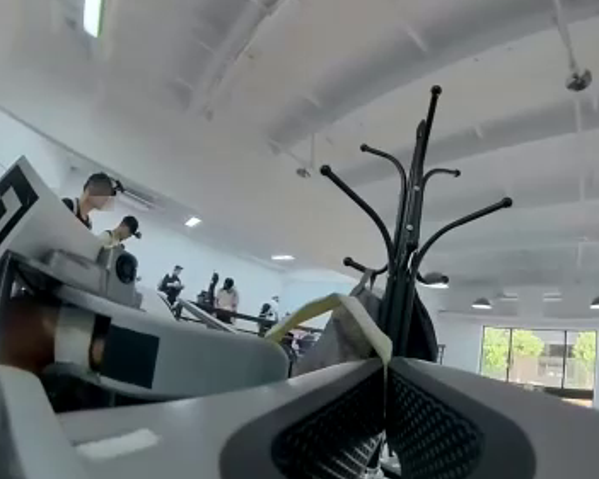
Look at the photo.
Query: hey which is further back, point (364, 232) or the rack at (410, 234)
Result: Point (364, 232), I'd say.
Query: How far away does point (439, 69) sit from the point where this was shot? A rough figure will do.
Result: Estimated at 1.9 metres.
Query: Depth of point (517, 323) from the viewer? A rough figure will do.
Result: It's roughly 4.7 metres from the lens.
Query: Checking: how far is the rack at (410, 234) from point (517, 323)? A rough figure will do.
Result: Looks like 6.9 metres.
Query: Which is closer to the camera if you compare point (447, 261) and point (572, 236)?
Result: I'd say point (572, 236).
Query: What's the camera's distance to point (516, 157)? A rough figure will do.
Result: It's 2.4 metres away.
